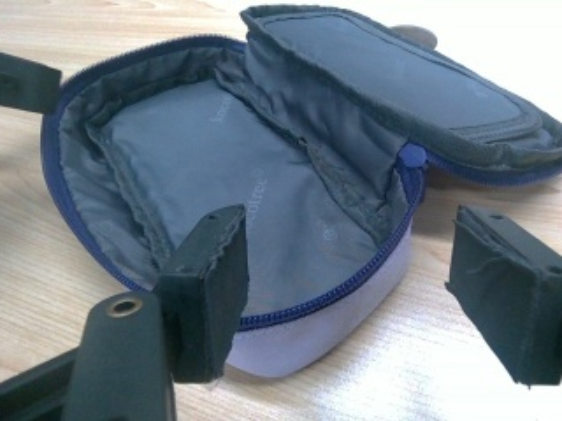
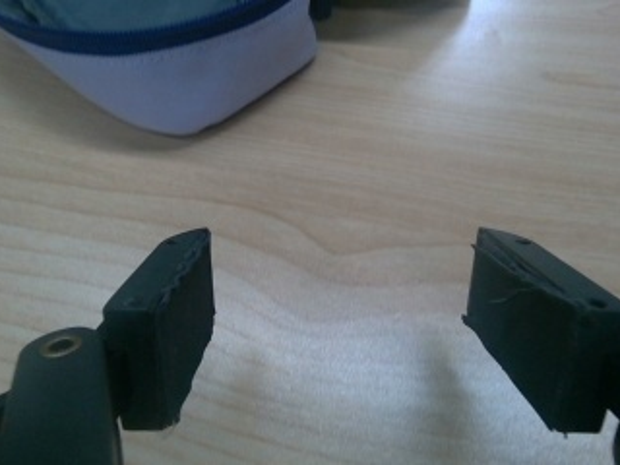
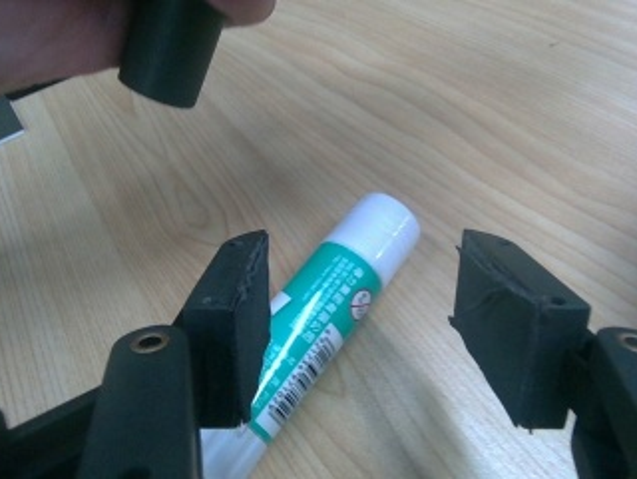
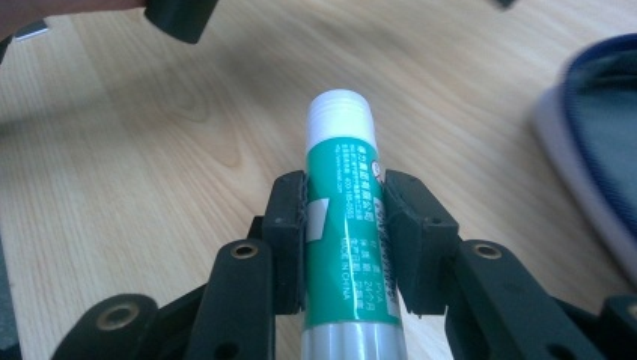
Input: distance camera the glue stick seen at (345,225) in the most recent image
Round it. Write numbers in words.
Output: Eight centimetres.
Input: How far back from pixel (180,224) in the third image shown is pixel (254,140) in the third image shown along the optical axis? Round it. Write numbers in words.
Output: Three centimetres.
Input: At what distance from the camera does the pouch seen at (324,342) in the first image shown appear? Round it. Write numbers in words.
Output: Fourteen centimetres.
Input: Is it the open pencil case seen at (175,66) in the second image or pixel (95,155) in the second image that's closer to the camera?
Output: The open pencil case seen at (175,66) in the second image.
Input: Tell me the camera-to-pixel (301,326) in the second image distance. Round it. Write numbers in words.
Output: Thirteen centimetres.
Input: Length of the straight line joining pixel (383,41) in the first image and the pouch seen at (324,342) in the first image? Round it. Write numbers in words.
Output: Eighteen centimetres.
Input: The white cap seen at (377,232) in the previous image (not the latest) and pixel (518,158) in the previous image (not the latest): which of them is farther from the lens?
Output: Pixel (518,158) in the previous image (not the latest).
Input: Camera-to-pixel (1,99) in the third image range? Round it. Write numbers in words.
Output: Twenty-six centimetres.
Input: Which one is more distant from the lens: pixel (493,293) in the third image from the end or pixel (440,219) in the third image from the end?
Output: Pixel (440,219) in the third image from the end.
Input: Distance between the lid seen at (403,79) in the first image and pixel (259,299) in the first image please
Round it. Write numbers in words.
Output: Thirteen centimetres.
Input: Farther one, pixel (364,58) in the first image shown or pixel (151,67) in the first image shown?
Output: Pixel (151,67) in the first image shown.
